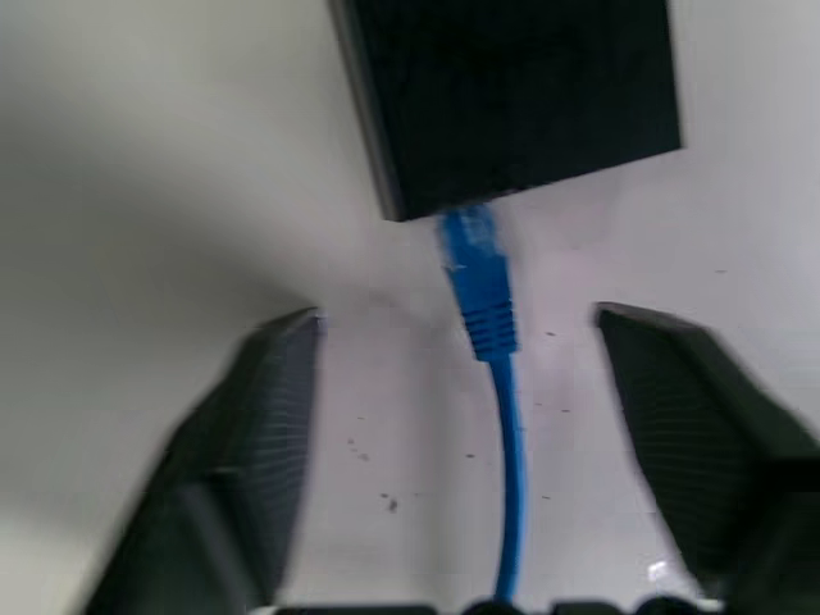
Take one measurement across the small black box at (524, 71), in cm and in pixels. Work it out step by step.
Real size ≈ 5.2 cm
Endpoints: (357, 113), (670, 35)
Apparent size = √((670 - 357)² + (113 - 35)²) = 323 px
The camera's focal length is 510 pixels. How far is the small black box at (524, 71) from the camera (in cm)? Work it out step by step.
Distance = focal length × real size / apparent size = 510 × 5.2 / 323 = 8.2 cm
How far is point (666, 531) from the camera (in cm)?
8.1
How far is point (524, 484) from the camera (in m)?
0.111
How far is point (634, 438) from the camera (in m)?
0.091
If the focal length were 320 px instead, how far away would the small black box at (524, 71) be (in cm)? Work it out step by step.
Distance = focal length × real size / apparent size = 320 × 5.2 / 323 = 5.2 cm
